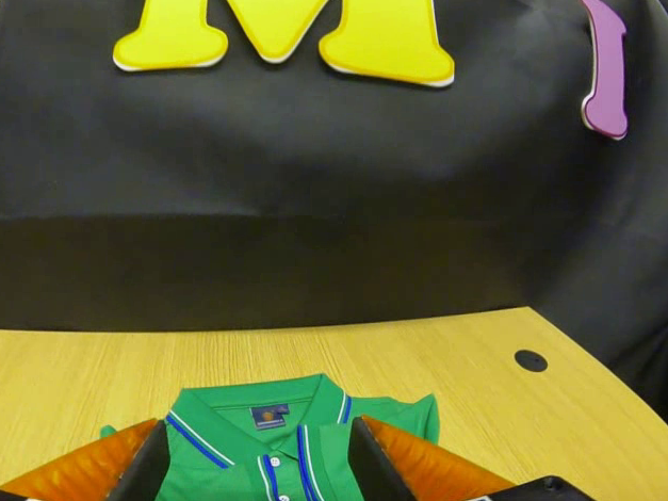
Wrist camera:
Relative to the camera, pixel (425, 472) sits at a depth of nine centimetres.
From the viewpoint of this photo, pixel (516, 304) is forty-eight centimetres away.
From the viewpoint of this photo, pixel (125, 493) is six centimetres away.
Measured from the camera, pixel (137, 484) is eight centimetres away.
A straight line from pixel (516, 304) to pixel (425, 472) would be forty-six centimetres long.
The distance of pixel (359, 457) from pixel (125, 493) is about ten centimetres.
